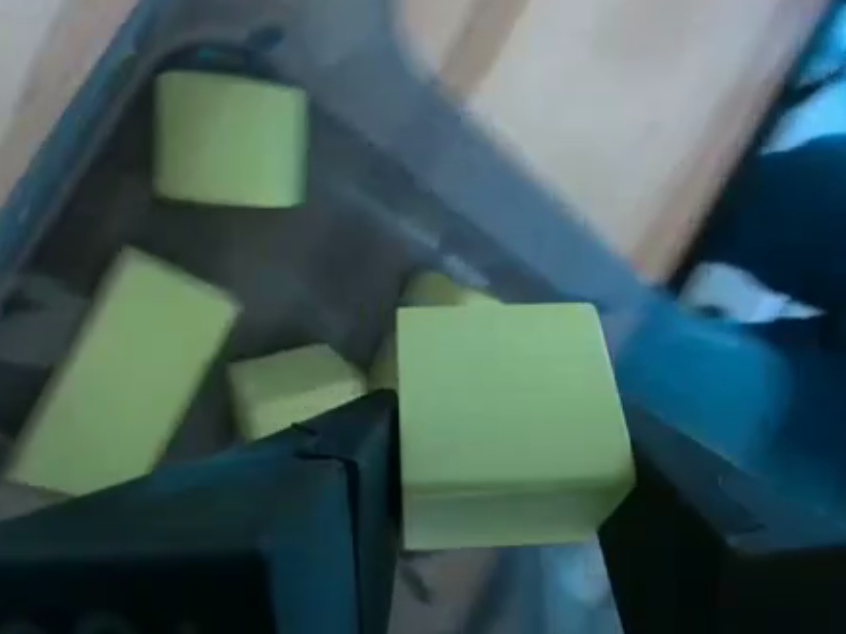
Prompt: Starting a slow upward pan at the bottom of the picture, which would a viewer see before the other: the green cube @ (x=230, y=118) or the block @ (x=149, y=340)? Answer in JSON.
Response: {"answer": "the block"}

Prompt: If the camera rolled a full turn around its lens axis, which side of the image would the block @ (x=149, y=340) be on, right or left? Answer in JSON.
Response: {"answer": "left"}

